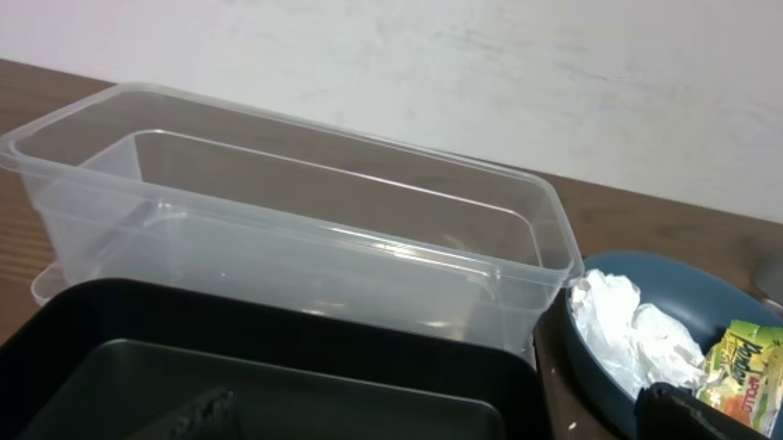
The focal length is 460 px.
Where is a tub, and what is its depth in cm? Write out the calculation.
Position in the image: (295, 219)
Endpoints: (27, 185), (578, 248)
Size in pixels = sqrt((578 - 27)^2 + (248 - 185)^2) = 555 px
Actual size: about 29.9 cm
Depth = focal length * actual size / size in pixels = 460 * 29.9 / 555 = 24.8 cm
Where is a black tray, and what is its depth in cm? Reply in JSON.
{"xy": [308, 402], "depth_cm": 26.2}
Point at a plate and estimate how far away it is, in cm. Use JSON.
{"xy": [672, 287], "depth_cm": 40.2}
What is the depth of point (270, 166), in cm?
35.8
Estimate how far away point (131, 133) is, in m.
0.325
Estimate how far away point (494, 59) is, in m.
0.543
